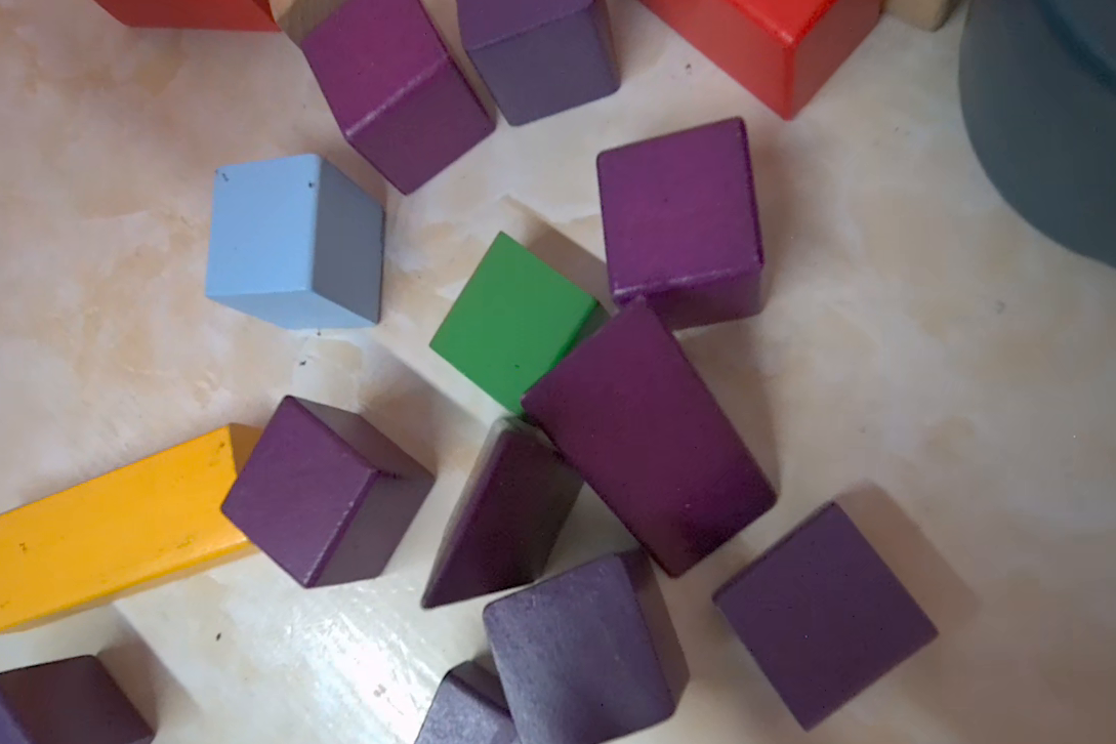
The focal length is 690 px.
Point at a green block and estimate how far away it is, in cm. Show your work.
Pixel: (524, 315)
Endpoints: (472, 379), (554, 270)
Size in the image = sqrt((554 - 472)^2 + (379 - 270)^2) = 136 px
Real size ≈ 2.9 cm
Distance = focal length * real size / size in the image = 690 * 2.9 / 136 = 14.7 cm
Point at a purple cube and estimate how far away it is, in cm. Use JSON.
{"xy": [46, 742], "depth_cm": 16.5}
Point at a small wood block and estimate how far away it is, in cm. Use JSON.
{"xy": [538, 42], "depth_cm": 14.9}
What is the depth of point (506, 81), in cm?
15.9
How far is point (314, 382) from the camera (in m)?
0.18
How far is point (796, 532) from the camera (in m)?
0.14
